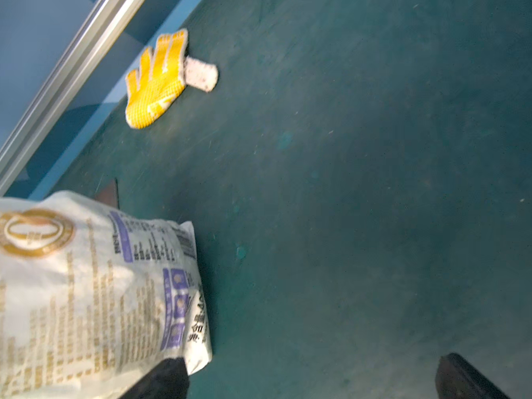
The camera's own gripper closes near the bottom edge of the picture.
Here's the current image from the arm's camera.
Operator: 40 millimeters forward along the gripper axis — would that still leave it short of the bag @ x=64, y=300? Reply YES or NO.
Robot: YES
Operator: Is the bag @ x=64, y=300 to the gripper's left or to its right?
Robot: Left
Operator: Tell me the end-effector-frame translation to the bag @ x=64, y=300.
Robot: 166 millimeters to the left, 36 millimeters down, 80 millimeters forward
